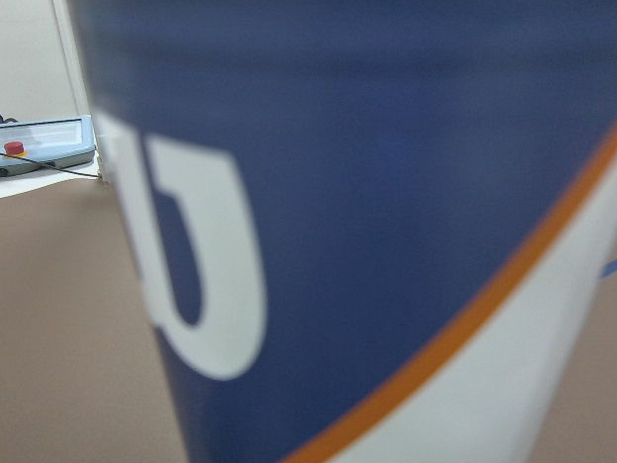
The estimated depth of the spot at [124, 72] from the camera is 151mm.
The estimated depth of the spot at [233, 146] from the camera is 125mm.
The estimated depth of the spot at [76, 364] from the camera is 288mm.
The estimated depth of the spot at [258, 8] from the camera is 118mm.
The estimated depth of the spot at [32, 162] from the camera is 788mm.
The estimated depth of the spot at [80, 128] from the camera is 941mm.
